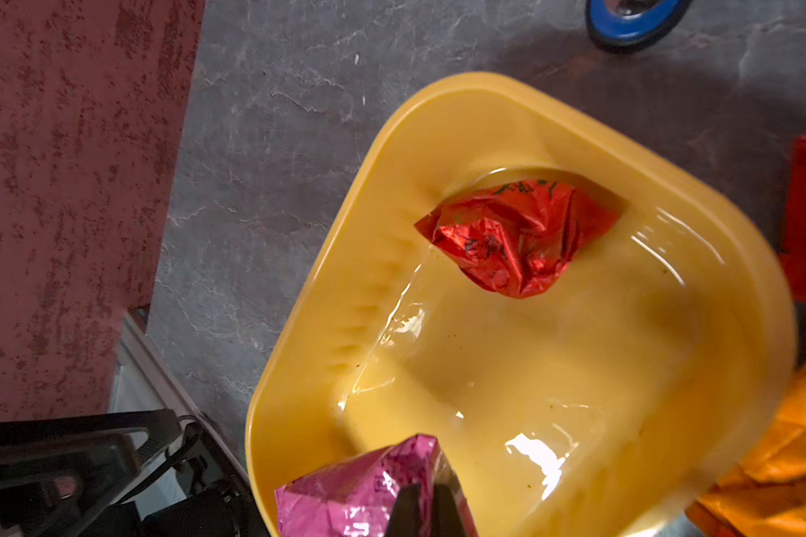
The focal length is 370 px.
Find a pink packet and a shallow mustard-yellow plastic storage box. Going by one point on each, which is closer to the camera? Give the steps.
Pink packet: pixel (335, 506), depth ≈ 10.7 cm
Shallow mustard-yellow plastic storage box: pixel (592, 396), depth ≈ 17.5 cm
Depths: 10.7 < 17.5
Closer to the camera: pink packet
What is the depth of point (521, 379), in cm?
19.4
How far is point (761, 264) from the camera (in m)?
0.10
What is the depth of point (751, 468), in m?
0.14
